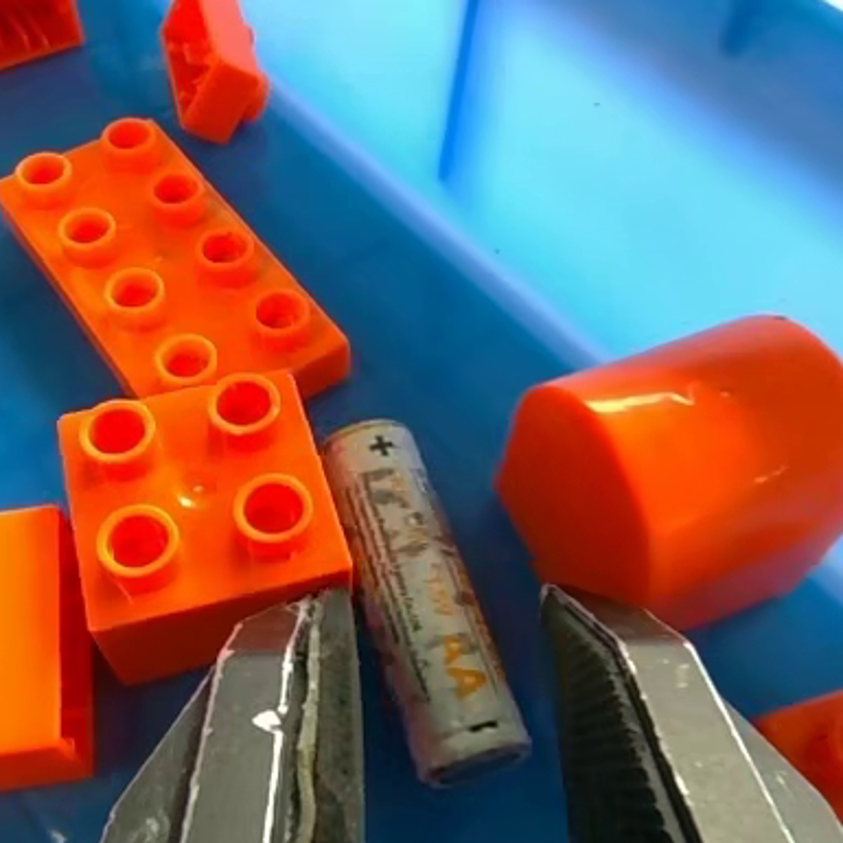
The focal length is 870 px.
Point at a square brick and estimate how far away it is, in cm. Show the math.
Position in the image: (200, 506)
Edge pixels: (76, 556), (327, 485)
Size in pixels = √((327 − 76)² + (556 − 485)²) = 261 px
True size ≈ 3.0 cm
Depth = focal length × true size / size in pixels = 870 × 3.0 / 261 = 10.0 cm
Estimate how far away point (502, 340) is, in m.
0.134
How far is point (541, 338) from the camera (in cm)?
13.3
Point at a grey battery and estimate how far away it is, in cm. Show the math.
Position in the image: (417, 598)
Edge pixels: (351, 425), (478, 768)
Size in pixels = √((478 − 351)² + (768 − 425)²) = 366 px
True size ≈ 4.6 cm
Depth = focal length × true size / size in pixels = 870 × 4.6 / 366 = 10.9 cm
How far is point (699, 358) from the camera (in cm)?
9.6
